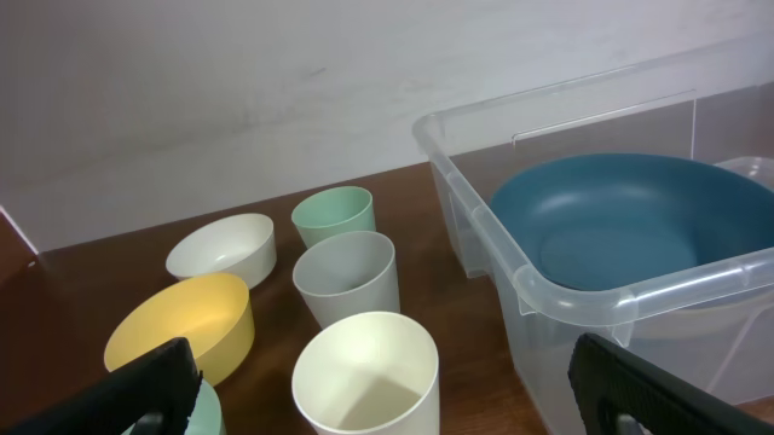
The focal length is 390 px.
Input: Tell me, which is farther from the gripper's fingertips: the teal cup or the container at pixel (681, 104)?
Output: The container.
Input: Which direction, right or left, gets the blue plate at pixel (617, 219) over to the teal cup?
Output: Left.
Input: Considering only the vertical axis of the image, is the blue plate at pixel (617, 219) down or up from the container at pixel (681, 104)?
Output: Down.
